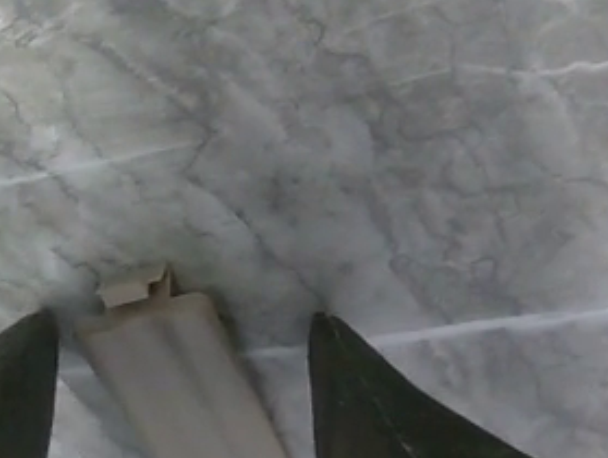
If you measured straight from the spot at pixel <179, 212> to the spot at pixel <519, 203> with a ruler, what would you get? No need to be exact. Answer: Approximately 54 millimetres
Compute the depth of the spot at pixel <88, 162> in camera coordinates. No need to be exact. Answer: Approximately 130 millimetres
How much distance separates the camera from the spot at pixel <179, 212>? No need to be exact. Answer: Approximately 136 millimetres
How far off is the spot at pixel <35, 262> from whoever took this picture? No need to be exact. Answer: Approximately 139 millimetres
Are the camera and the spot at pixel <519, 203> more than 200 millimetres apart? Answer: No
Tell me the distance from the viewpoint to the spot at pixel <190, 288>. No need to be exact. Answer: Approximately 144 millimetres
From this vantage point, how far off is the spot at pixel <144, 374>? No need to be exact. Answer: Approximately 146 millimetres
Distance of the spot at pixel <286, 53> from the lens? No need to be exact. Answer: Approximately 124 millimetres
